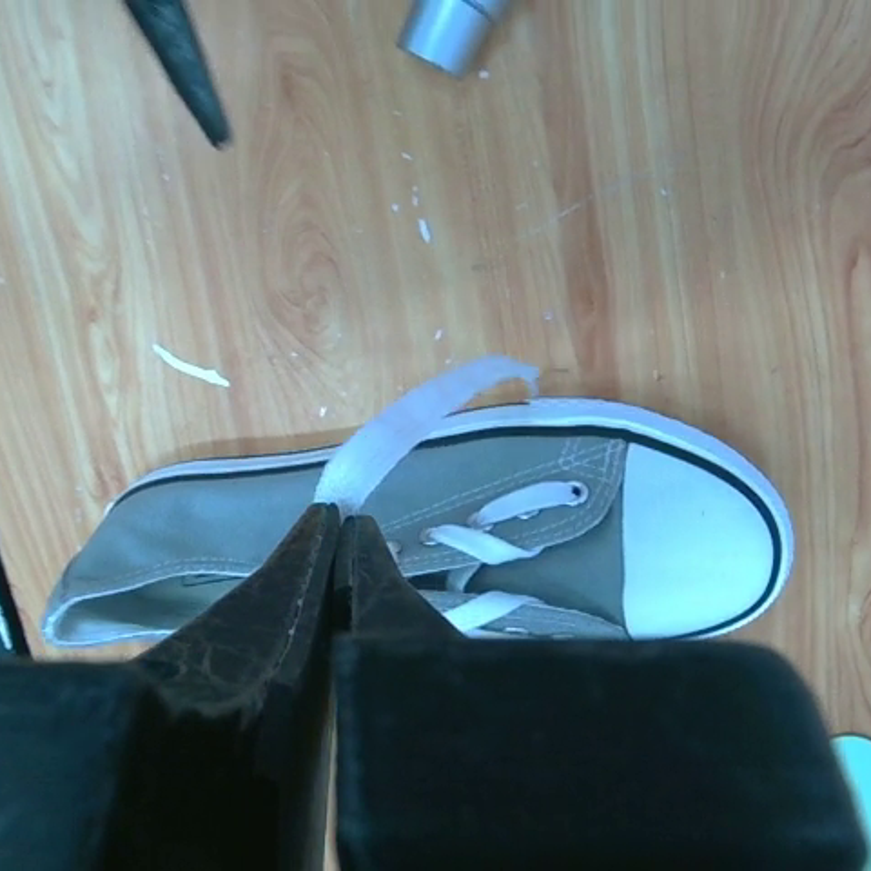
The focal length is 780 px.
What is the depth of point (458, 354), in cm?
29.3
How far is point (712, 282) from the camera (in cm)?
27.2
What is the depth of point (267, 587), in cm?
10.5
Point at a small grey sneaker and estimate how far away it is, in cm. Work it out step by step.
Pixel: (585, 525)
Endpoints: (113, 503), (779, 495)
Size in the image = sqrt((779 - 113)**2 + (503 - 495)**2) = 666 px
Actual size ~ 23.4 cm
Depth = focal length * actual size / size in the image = 780 * 23.4 / 666 = 27.4 cm
